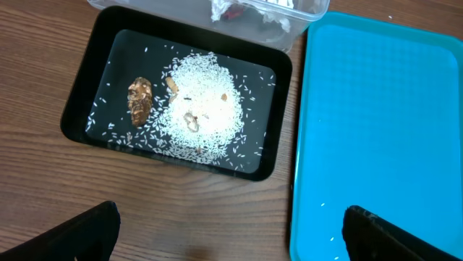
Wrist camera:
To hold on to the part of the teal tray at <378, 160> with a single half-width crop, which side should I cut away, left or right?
left
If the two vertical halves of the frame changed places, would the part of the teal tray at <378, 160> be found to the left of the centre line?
yes
